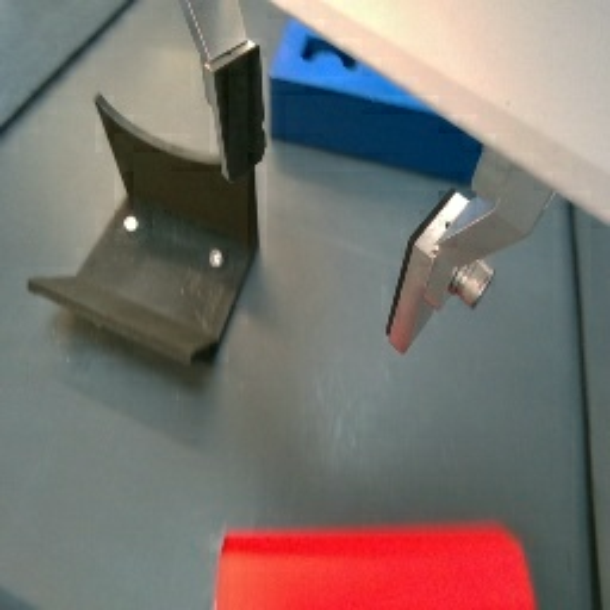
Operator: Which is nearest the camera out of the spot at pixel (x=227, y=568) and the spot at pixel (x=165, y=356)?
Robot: That would be the spot at pixel (x=227, y=568).
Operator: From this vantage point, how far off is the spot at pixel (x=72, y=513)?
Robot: Roughly 21.6 cm from the viewpoint.
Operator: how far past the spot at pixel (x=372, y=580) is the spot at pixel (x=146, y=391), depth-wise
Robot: My estimate is 7.4 cm.
